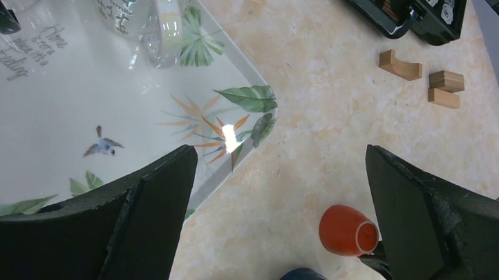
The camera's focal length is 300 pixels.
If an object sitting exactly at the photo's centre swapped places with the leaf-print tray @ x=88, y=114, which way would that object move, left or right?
Left.
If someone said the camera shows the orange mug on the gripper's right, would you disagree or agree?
Agree.
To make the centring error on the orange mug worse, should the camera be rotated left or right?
Left.
